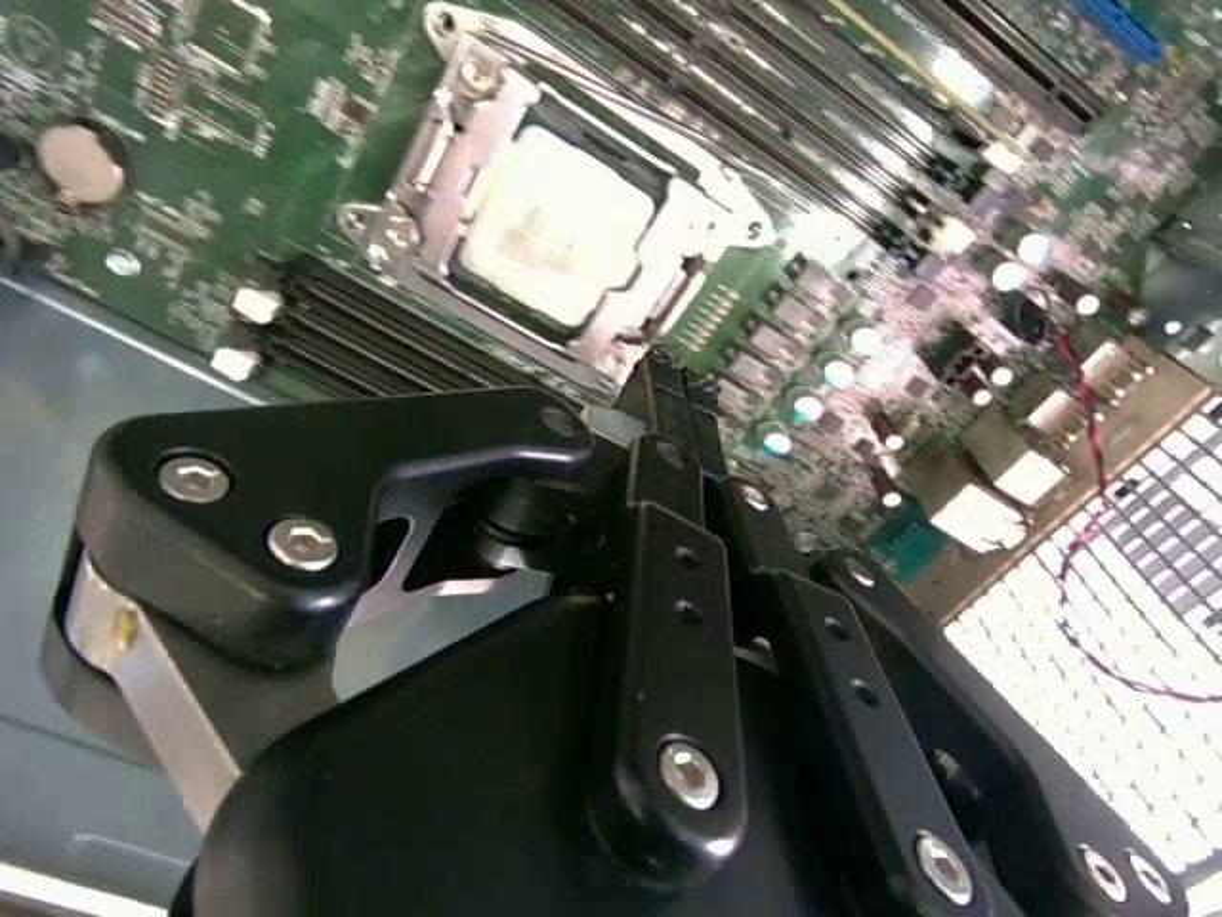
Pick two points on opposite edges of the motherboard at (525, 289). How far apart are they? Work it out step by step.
Physical size ≈ 30.8 cm
Edge pixels: (75, 289), (1140, 289)
Size in the image = 1140 - 75 = 1065 px
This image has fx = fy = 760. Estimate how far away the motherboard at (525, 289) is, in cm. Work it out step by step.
Depth = focal length × physical size / size in the image = 760 × 30.8 / 1065 = 22.0 cm
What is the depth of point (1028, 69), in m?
0.181
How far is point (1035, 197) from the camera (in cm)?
20.3
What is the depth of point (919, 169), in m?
0.196
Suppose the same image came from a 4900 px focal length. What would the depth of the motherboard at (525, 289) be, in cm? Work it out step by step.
Depth = focal length × physical size / size in the image = 4900 × 30.8 / 1065 = 141.7 cm
